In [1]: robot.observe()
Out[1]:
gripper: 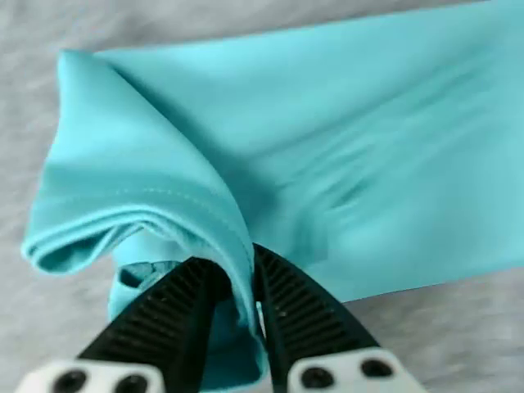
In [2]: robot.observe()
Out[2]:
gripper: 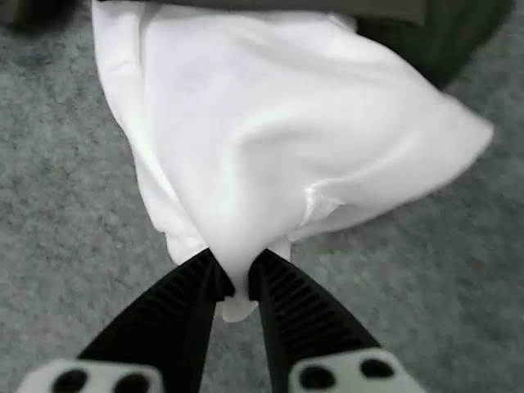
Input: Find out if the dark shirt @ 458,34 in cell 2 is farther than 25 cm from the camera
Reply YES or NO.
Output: NO
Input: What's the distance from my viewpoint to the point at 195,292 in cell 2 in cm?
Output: From the lens, the point at 195,292 in cell 2 is about 10.3 cm away.
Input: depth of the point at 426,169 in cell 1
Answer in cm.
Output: The camera is separated from the point at 426,169 in cell 1 by 17.1 cm.
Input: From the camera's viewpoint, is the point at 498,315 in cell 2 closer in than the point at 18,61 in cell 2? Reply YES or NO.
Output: NO
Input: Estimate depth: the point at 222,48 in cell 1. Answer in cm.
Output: The distance between the lens and the point at 222,48 in cell 1 is 15.8 cm.
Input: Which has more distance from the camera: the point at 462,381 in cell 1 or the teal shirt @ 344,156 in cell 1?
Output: Of the two, the teal shirt @ 344,156 in cell 1 and the point at 462,381 in cell 1, the farther is the point at 462,381 in cell 1.
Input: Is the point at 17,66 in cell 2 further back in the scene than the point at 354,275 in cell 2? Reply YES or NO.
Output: NO
